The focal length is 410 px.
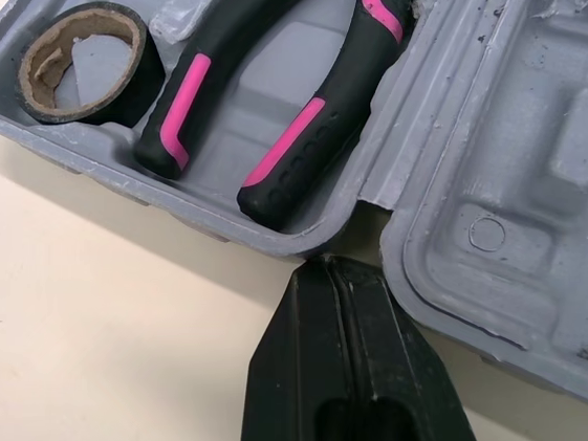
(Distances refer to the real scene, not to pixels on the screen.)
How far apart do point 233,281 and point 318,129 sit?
4.4cm

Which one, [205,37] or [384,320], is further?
[205,37]

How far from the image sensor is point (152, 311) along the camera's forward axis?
109 millimetres

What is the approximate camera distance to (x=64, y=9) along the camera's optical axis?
13.2cm

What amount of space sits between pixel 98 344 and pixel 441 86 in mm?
108

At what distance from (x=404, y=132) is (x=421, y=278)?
3.3 centimetres

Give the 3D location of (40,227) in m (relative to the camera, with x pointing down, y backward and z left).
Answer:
(0.002, -0.124, 0.077)

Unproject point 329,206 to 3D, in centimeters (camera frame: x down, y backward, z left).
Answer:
(-0.3, -8.5, -0.7)

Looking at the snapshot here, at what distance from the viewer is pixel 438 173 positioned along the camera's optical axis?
8.6 centimetres

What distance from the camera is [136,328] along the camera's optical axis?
10.9 centimetres

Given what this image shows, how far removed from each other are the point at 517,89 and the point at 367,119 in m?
0.04

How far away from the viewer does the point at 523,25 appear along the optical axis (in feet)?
0.33

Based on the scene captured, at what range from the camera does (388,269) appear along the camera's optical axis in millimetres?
79

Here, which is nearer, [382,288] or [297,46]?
[382,288]

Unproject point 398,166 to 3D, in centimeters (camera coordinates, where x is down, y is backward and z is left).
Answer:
(-1.2, -8.8, -2.2)

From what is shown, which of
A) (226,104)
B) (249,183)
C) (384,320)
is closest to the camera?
(384,320)

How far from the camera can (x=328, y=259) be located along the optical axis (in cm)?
9.2

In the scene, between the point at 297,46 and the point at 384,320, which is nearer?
the point at 384,320

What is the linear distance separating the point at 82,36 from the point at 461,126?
11.6 cm

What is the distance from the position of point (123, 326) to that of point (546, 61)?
0.13m

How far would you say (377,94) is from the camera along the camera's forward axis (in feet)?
0.32

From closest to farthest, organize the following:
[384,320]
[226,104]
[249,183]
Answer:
1. [384,320]
2. [249,183]
3. [226,104]

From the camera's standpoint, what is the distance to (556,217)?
9.2 centimetres
